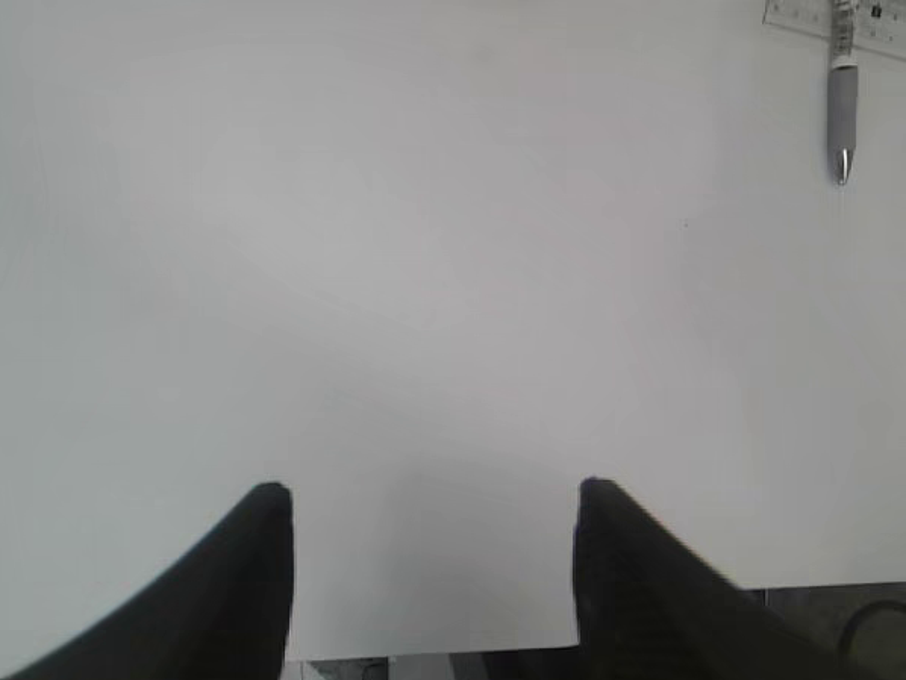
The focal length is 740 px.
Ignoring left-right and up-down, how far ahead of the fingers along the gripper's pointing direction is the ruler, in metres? 0.293
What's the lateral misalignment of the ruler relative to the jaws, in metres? right: 0.217
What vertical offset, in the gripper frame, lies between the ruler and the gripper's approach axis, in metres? up: 0.085
